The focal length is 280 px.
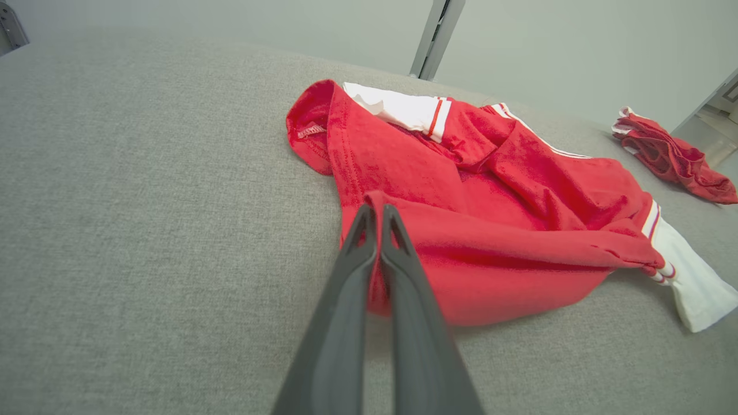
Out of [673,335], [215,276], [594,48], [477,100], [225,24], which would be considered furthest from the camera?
[594,48]

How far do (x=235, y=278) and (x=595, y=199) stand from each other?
304 mm

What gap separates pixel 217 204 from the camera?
185 mm

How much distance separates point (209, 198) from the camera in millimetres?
186

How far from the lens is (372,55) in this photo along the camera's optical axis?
76.4 centimetres

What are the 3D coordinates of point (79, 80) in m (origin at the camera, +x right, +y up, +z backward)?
(-0.266, 0.108, -0.242)

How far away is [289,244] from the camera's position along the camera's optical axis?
179mm

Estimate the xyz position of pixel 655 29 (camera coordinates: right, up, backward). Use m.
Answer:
(0.854, 0.501, -0.779)

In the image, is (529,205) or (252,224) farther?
(529,205)

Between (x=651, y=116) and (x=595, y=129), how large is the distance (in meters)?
0.85

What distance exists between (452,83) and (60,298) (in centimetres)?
91.5

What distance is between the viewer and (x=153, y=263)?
0.500 ft

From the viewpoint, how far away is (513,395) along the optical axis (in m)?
0.16

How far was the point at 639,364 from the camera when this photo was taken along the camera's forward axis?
19.5 cm

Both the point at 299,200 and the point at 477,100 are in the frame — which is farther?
the point at 477,100

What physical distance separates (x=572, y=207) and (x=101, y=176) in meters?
0.37

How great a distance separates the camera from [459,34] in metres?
0.75

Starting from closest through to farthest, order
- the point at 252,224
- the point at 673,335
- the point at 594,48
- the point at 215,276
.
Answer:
1. the point at 215,276
2. the point at 252,224
3. the point at 673,335
4. the point at 594,48

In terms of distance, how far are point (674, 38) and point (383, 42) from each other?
91.4cm

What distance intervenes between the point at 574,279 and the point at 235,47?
1.449 feet

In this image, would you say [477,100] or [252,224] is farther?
[477,100]

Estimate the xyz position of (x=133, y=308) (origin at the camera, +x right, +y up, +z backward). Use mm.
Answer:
(-120, -57, -137)

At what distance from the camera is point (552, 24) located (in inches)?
29.60
